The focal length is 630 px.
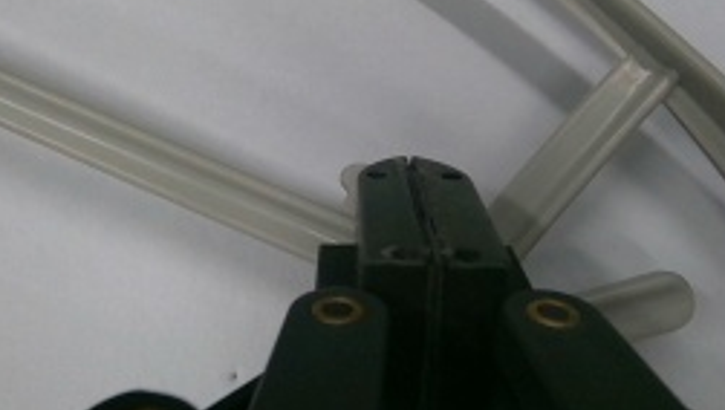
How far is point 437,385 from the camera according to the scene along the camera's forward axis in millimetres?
78

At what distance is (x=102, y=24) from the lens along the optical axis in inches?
5.69

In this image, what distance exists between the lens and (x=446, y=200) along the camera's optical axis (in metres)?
0.090

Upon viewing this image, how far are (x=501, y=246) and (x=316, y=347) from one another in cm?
2.8

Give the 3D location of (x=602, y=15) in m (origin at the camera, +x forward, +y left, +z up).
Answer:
(0.105, -0.040, 0.032)

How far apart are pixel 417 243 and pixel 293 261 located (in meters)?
0.054

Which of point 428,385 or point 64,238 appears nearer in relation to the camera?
point 428,385

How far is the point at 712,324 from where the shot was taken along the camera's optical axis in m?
0.122

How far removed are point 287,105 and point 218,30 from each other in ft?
0.085

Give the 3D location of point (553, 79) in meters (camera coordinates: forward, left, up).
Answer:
(0.136, -0.041, 0.027)

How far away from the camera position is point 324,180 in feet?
0.434

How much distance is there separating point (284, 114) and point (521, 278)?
7.2 cm

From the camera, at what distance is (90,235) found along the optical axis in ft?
0.431

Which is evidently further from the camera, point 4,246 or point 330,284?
point 4,246

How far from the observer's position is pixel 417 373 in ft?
0.254

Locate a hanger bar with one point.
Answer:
(93, 125)

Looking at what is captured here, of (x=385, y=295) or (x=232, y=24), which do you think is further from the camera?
(x=232, y=24)

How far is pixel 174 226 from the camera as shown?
0.131m
